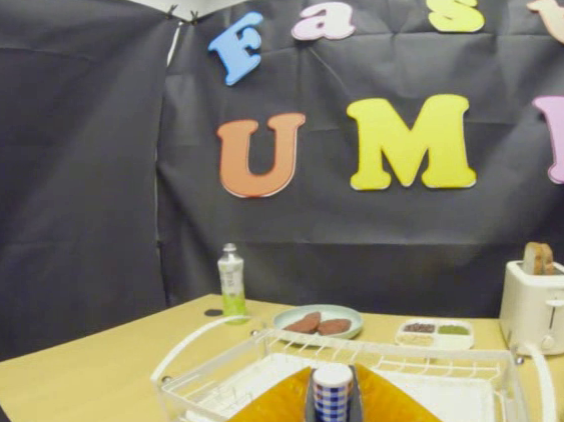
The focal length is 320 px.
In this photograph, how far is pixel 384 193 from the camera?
84.0 centimetres

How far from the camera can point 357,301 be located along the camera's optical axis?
2.767 ft

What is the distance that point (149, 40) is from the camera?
98.3 centimetres

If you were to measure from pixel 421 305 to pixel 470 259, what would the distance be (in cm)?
19.4

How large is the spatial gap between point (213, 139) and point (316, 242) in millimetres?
523

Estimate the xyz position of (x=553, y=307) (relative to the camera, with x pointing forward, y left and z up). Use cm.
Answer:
(36.2, -43.5, -17.1)

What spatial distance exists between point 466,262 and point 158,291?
96.3 cm

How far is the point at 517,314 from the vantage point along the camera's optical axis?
42.5 centimetres

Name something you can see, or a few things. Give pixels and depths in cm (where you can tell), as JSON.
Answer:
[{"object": "toaster", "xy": [540, 307], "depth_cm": 37.9}, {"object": "white dish rack", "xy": [245, 355]}, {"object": "wooden table", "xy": [85, 395]}, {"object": "checkered spoon", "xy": [332, 410]}]

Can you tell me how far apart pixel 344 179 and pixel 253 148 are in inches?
12.10

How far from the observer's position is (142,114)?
1.005 metres

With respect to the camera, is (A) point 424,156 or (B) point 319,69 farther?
(B) point 319,69

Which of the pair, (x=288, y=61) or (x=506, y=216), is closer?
(x=506, y=216)

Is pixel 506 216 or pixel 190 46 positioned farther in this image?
pixel 190 46

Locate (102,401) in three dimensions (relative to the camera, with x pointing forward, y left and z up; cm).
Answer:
(31.7, 26.9, -28.6)

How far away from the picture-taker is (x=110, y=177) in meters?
0.893

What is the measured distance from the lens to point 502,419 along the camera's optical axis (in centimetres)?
23.2

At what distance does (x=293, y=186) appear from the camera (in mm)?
948
